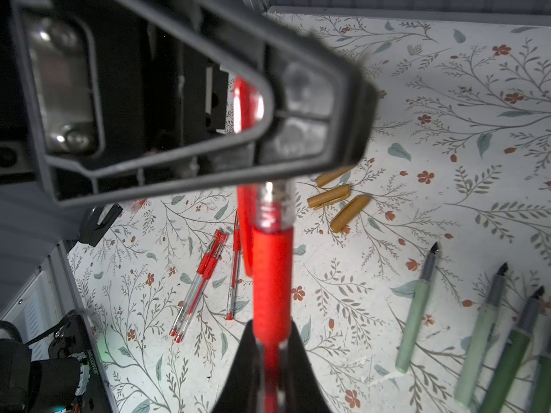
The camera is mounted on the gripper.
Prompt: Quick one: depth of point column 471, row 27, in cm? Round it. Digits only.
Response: 33

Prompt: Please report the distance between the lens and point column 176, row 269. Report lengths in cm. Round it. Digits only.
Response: 37

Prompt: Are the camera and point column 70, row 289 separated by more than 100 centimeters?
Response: nope

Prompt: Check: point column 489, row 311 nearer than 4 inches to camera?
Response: nope

